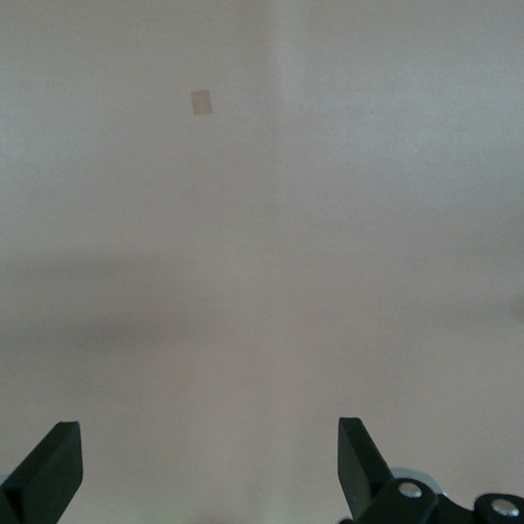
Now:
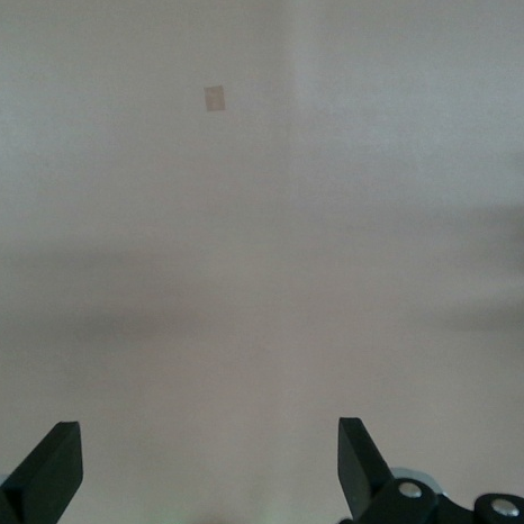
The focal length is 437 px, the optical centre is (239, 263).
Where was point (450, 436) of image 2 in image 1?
[446, 433]
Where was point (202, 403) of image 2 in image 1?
[198, 404]
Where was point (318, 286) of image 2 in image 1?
[310, 285]
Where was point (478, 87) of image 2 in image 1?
[462, 84]
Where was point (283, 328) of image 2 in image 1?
[276, 328]
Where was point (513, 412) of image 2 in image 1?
[508, 406]
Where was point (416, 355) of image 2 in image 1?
[409, 352]
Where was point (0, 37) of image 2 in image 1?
out of view
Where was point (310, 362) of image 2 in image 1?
[304, 362]
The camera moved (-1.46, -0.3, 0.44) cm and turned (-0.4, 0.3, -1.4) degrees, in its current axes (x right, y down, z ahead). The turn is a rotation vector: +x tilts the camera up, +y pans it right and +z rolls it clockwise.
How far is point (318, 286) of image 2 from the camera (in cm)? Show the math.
In image 1: (310, 285)
Lens distortion: small
With the camera's turn undone = (310, 285) rotated by (0.4, -0.3, 1.4) degrees = (307, 284)
Shift in x = 307 - 318 = -11 px
Pixels from centre = 307 - 239 = 68 px
Depth = (focal length * move right - pixels from centre * move ahead) / shift = (437 * (-1.46) - 68 * 0.44) / (-11) = (-638.02 - 29.92) / (-11) = -667.94 / (-11) = 60.7 cm
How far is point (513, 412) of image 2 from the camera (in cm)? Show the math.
In image 1: (508, 406)
Lens distortion: small
With the camera's turn undone = (508, 406) rotated by (0.4, -0.3, 1.4) degrees = (501, 409)
Shift in x = 501 - 513 = -12 px
Pixels from centre = 501 - 239 = 262 px
Depth = (focal length * move right - pixels from centre * move ahead) / shift = (437 * (-1.46) - 262 * 0.44) / (-12) = (-638.02 - 115.28) / (-12) = -753.3 / (-12) = 62.8 cm
